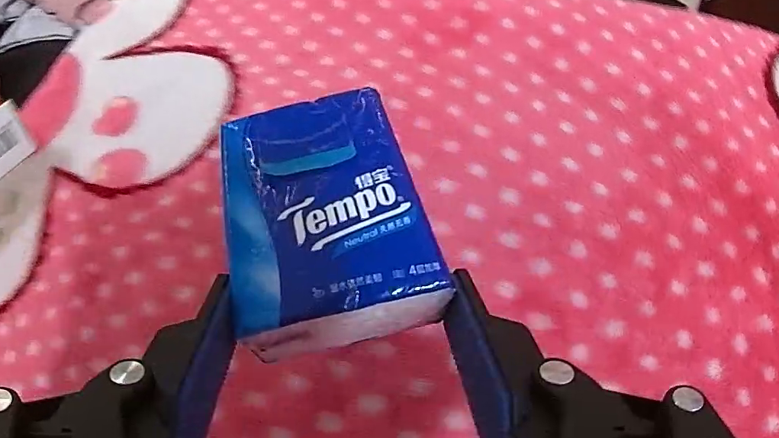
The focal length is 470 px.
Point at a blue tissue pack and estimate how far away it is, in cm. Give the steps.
Position in the image: (329, 234)
Endpoints: (227, 246), (419, 201)
Apparent span = sqrt((419 - 227)^2 + (246 - 201)^2) = 197 px
Real span ≈ 5.0 cm
Depth = focal length * real span / apparent span = 470 * 5.0 / 197 = 11.9 cm
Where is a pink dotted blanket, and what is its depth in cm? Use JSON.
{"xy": [638, 178], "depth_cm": 17.4}
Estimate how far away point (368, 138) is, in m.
0.13
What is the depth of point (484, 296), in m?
0.16
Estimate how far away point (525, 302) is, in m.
0.15
